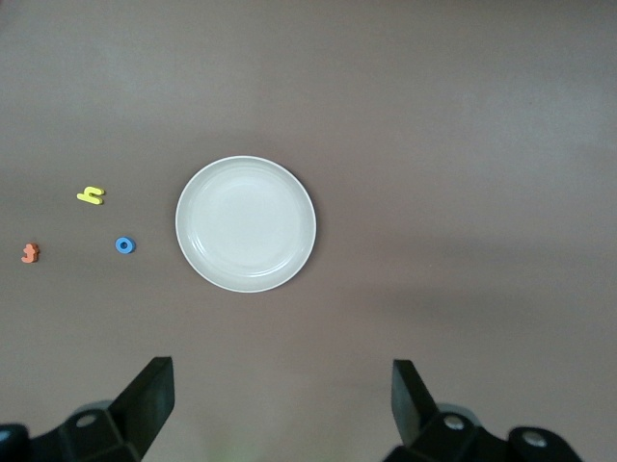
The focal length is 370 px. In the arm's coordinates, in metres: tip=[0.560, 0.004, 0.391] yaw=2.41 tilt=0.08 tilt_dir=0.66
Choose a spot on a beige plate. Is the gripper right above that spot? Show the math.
Beige plate: at (246, 224)
Going straight down, the gripper lands at: (304, 221)
Offset right in the picture: about -0.087 m
Offset up in the picture: about -0.007 m
Picture right, in the arm's axes = (cos(yaw), sin(yaw)) = (cos(2.41), sin(2.41)) = (-0.744, 0.668)
Picture up, in the arm's axes = (-sin(yaw), cos(yaw)) = (-0.668, -0.744)
Move = offset right * picture right + offset up * picture up = -0.087 * (-0.744, 0.668) + (-0.007) * (-0.668, -0.744) = (0.069, -0.053) m
Target = tip + move = (0.560, 0.004) + (0.069, -0.053) = (0.629, -0.049) m
Distance to move = sqrt(0.069^2 + (-0.053)^2) = 0.087 m
Lined up (within 0.02 m)? 0.087 >= 0.02, so no
